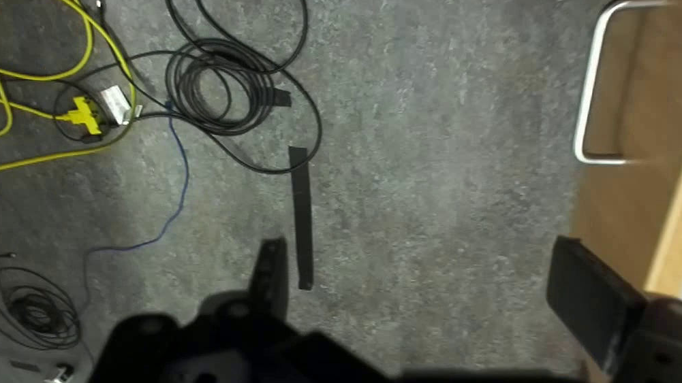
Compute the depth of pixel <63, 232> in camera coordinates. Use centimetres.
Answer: 154
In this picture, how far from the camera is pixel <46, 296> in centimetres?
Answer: 174
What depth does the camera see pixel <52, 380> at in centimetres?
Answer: 190
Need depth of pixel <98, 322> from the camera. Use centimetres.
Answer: 177
